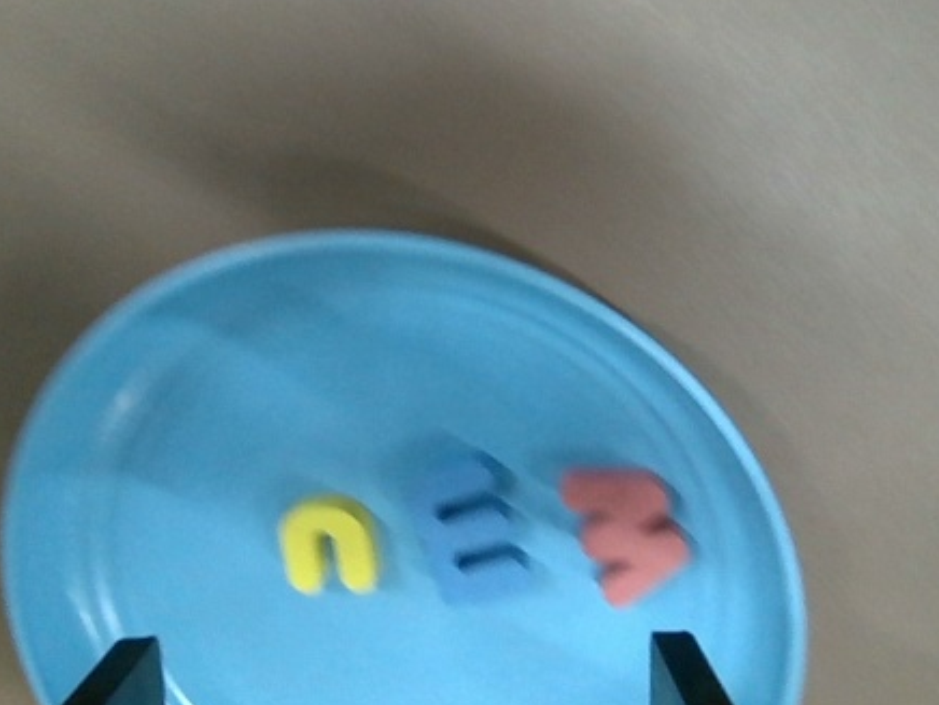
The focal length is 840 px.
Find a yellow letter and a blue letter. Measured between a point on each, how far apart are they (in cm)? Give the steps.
Yellow letter: at (334, 537), depth: about 21.0 cm
Blue letter: at (479, 540), depth: about 20.4 cm
Gap across the image: about 3.6 cm
Depth gap = 21.0 - 20.4 = 0.6 cm
Distance = sqrt(gap across the image^2 + depth gap^2) = sqrt(3.6^2 + 0.6^2) = 3.6 cm
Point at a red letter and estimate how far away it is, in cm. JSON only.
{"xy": [629, 529], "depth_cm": 19.5}
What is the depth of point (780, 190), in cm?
18.2
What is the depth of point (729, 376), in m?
0.194
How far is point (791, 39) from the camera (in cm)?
17.4
